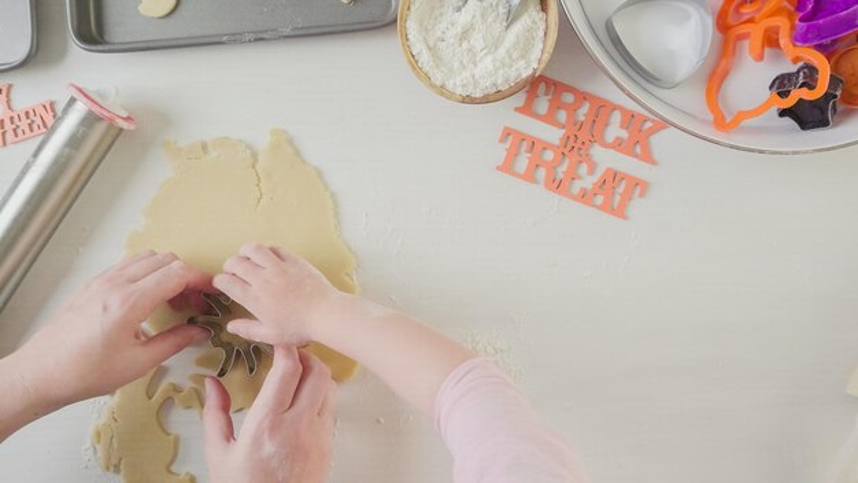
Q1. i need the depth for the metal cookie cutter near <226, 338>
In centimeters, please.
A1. 101.0 centimeters.

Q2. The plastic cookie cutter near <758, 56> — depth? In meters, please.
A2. 0.983 meters.

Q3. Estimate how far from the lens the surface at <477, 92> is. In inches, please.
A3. 38.7 inches.

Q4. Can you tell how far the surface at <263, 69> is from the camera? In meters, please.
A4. 1.029 meters.

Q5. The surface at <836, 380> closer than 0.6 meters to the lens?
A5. No.

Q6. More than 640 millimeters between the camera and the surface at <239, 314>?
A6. Yes.

